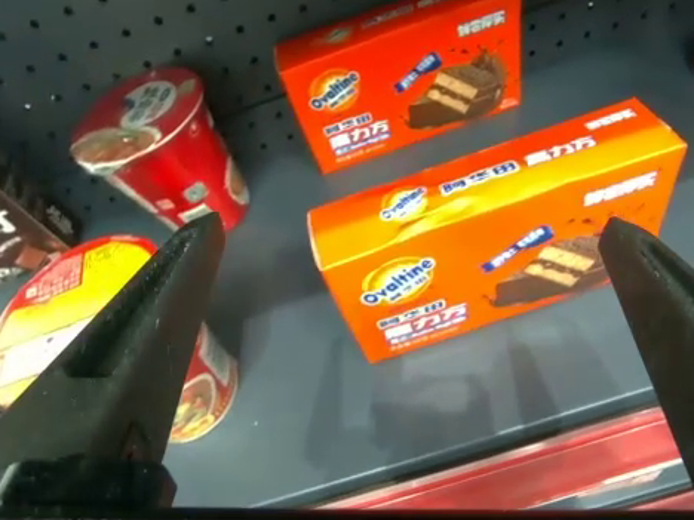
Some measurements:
camera depth of the orange box at (454, 248): 9.2 in.
the orange box at (454, 248) max extent: 6.8 in.
